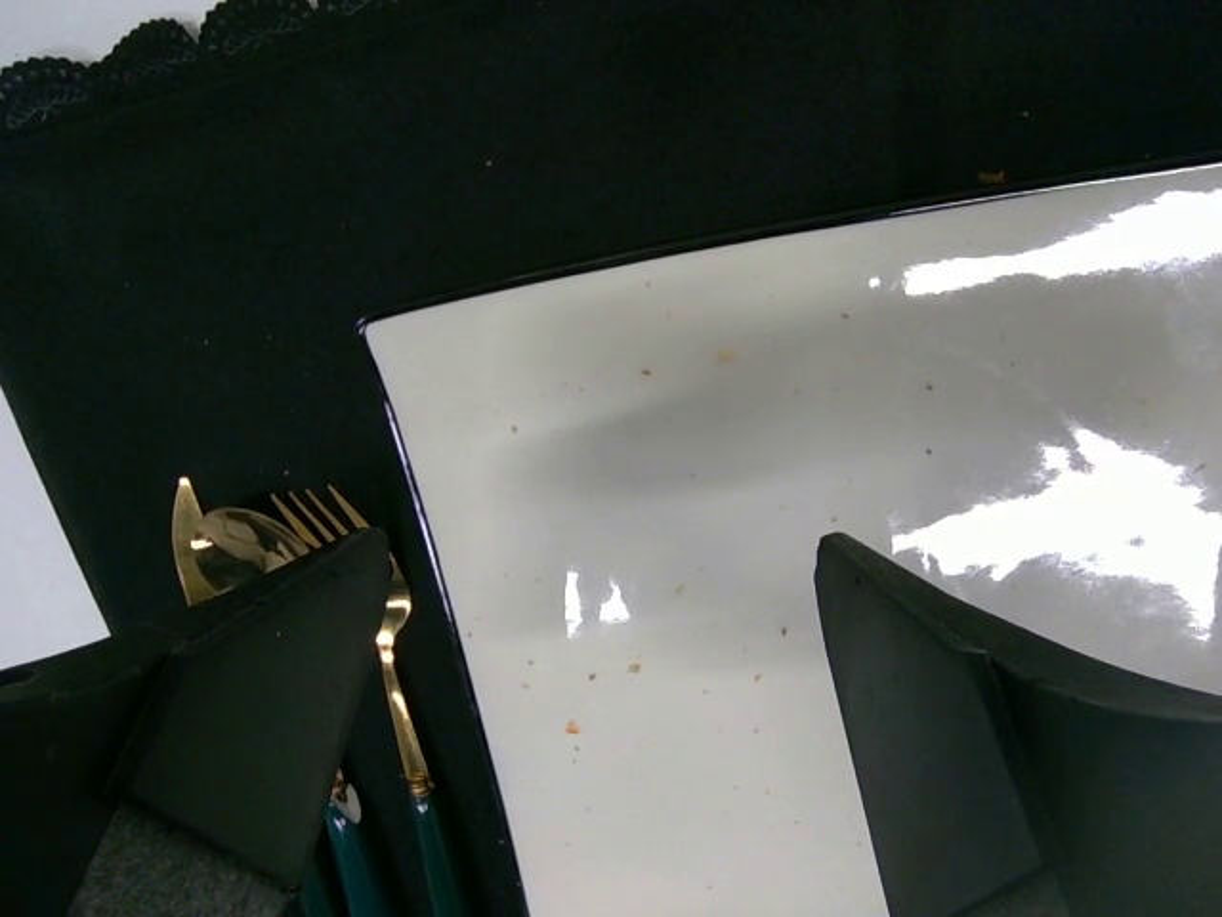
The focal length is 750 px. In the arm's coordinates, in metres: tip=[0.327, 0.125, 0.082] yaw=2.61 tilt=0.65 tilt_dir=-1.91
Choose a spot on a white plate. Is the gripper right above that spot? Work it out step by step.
White plate: at (978, 390)
Where the gripper would land: (635, 481)
Offset right in the picture ≈ 0.083 m
Offset up in the picture ≈ 0.026 m
Picture right, in the arm's axes = (cos(yaw), sin(yaw)) = (cos(2.61), sin(2.61)) = (-0.862, 0.507)
Picture up, in the arm's axes = (-sin(yaw), cos(yaw)) = (-0.507, -0.862)
Move = offset right × picture right + offset up × picture up = 0.083 × (-0.862, 0.507) + 0.026 × (-0.507, -0.862) = (-0.085, 0.020) m
Target = tip + move = (0.327, 0.125) + (-0.085, 0.020) = (0.242, 0.145) m
Distance to move = √((-0.085)² + 0.020²) = 0.087 m
Lined up (within 0.02 m)? 0.087 ≥ 0.02, so no
